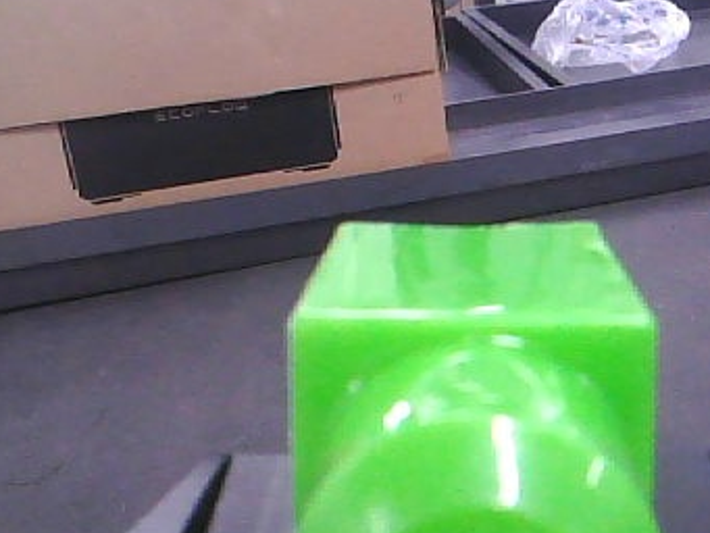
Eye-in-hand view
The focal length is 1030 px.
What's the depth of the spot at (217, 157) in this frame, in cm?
100.2cm
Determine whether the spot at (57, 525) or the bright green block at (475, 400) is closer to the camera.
the bright green block at (475, 400)
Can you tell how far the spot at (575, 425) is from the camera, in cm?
8.5cm
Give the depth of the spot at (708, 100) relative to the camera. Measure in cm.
122.8cm
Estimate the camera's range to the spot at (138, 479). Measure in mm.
750mm
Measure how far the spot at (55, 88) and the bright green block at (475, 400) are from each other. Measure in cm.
91.2cm
